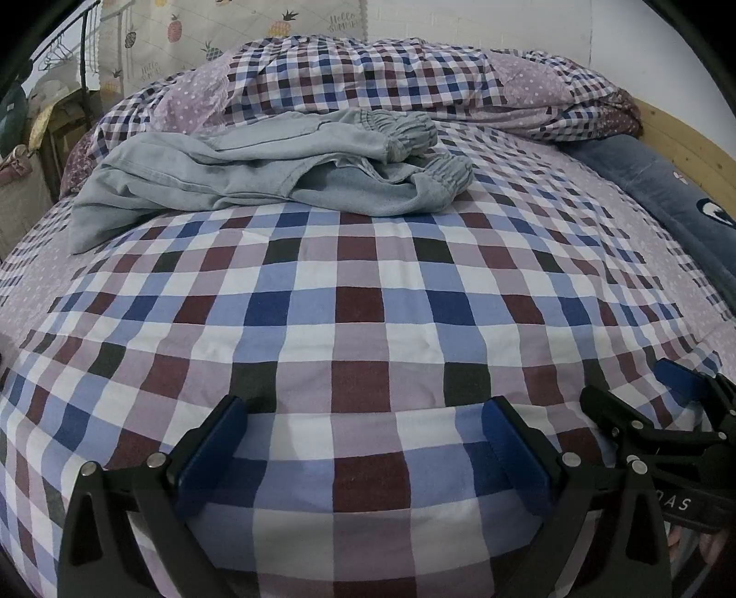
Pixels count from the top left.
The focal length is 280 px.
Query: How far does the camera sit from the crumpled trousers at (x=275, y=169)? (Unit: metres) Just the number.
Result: 0.213
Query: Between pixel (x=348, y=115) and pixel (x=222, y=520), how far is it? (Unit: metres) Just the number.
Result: 0.373
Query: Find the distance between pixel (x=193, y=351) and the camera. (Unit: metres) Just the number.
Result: 0.124
